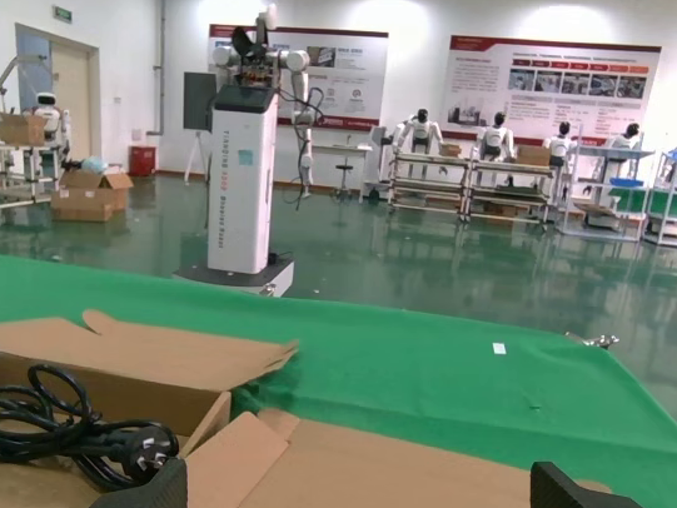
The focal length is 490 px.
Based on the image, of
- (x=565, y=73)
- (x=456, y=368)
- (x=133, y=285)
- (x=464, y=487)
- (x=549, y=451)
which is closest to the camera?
(x=464, y=487)

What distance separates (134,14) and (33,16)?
5.002 ft

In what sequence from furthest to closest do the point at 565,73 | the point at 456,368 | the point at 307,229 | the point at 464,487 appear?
1. the point at 565,73
2. the point at 307,229
3. the point at 456,368
4. the point at 464,487

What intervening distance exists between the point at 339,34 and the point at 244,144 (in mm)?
4592

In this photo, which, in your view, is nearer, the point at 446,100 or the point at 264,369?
the point at 264,369

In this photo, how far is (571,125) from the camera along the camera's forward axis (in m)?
6.261

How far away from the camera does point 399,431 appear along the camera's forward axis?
48.7cm

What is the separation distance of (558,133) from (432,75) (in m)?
1.747

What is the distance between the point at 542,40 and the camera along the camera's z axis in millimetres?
6132

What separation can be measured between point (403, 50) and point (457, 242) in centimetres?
294.6

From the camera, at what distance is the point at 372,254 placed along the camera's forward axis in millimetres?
4273

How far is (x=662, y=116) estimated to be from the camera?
19.830 ft

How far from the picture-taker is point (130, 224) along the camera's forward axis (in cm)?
466.1

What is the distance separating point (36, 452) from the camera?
37.8 centimetres

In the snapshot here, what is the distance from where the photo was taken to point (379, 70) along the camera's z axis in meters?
6.448

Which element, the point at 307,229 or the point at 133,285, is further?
the point at 307,229

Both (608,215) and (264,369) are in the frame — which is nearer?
(264,369)

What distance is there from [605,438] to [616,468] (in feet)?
0.167

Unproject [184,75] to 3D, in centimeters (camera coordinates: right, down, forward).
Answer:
(-208.2, -240.7, 660.2)

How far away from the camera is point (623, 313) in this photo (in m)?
3.325

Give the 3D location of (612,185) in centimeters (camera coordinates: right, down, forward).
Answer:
(305.3, -75.9, 556.2)

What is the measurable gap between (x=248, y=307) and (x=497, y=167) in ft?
17.716

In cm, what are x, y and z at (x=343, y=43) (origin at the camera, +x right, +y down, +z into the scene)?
(5.9, -272.8, 642.0)
